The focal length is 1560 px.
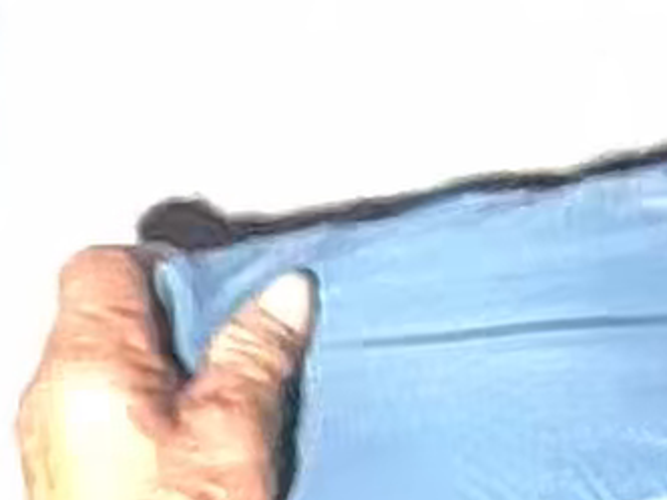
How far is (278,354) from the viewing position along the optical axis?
488 mm

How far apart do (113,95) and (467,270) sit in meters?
0.149

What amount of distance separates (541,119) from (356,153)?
69mm

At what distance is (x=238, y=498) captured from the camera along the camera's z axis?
0.449 meters

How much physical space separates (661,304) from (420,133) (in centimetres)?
13.1

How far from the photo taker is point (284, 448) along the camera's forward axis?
1.586 feet

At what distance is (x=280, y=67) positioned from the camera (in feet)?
1.897

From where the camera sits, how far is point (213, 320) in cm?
48.7

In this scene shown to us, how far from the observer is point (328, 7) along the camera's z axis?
1.902ft

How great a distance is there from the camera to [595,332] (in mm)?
488

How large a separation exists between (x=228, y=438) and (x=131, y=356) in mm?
36

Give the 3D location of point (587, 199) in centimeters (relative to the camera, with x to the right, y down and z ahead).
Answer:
(8.2, -1.6, 50.2)

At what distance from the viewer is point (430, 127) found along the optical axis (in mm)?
578

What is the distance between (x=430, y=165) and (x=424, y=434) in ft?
0.409

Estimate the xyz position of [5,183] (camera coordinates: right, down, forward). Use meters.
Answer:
(-0.110, -0.022, 0.557)

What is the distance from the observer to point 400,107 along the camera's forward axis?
22.79 inches

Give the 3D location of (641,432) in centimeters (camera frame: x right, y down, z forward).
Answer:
(9.6, 5.7, 48.2)

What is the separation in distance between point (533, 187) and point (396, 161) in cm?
7.8
